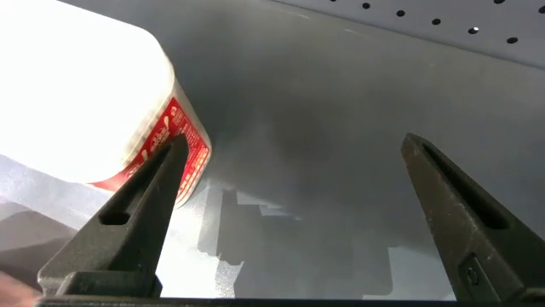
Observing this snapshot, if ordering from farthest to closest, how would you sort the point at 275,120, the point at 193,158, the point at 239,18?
the point at 239,18 → the point at 275,120 → the point at 193,158

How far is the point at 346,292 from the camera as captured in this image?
14.8cm

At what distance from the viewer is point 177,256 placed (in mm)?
160

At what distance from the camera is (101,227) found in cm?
7.7

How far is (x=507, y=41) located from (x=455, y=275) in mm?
194

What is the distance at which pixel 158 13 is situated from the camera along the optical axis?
250mm

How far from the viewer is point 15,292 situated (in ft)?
0.499

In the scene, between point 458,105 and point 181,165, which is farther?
point 458,105

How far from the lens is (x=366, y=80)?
8.10 inches

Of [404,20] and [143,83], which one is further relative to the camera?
[404,20]

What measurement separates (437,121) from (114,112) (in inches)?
7.56

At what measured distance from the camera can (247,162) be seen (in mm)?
179

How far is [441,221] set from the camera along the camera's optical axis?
0.095 metres

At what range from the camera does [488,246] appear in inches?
2.84

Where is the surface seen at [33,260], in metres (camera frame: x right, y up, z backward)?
(-0.136, -0.062, -0.169)

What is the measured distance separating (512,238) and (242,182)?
128 mm

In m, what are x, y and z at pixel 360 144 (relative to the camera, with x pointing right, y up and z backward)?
(0.060, 0.006, -0.184)

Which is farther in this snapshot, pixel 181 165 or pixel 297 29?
pixel 297 29

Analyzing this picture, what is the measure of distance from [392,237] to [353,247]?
2.3 centimetres

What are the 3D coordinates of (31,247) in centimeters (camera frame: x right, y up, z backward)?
(-14.0, -5.5, -17.1)

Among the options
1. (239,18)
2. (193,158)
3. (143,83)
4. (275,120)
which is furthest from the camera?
(239,18)

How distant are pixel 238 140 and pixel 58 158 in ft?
0.325

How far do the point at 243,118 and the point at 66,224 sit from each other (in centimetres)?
12.5
